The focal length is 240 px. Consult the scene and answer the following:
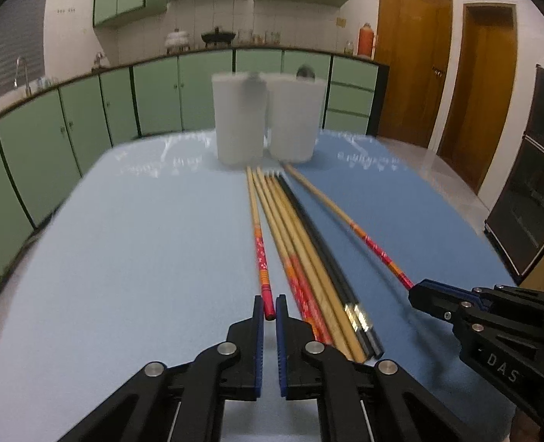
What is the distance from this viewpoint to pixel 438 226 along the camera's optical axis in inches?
9.67

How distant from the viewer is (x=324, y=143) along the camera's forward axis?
415 millimetres

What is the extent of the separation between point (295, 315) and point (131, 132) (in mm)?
2261

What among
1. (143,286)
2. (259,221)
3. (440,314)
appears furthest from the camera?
(259,221)

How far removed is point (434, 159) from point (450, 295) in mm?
2638

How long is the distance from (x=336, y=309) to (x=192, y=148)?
33.1cm

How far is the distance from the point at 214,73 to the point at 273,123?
1.714m

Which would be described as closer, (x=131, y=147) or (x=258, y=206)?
(x=258, y=206)

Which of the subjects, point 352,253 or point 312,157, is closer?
point 352,253

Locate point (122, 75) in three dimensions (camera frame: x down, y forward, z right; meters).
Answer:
(-1.275, 1.429, -1.250)

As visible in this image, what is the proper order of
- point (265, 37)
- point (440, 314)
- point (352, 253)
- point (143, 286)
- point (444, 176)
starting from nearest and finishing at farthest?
point (440, 314) < point (143, 286) < point (352, 253) < point (265, 37) < point (444, 176)

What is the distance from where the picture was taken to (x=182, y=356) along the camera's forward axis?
122mm

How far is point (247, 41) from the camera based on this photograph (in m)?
1.495

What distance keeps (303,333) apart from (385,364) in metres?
0.036

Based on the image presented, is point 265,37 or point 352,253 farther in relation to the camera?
point 265,37

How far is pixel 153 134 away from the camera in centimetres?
193.4

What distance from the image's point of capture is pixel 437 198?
0.303 m

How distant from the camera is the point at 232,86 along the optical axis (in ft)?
0.833

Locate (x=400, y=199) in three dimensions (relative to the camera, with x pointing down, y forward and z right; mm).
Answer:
(-31, 283, 173)

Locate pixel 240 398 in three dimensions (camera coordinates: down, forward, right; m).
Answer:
(0.056, 0.059, -0.010)

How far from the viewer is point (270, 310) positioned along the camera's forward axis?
0.403ft

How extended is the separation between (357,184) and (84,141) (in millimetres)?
1722

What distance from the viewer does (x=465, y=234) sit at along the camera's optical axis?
239 mm
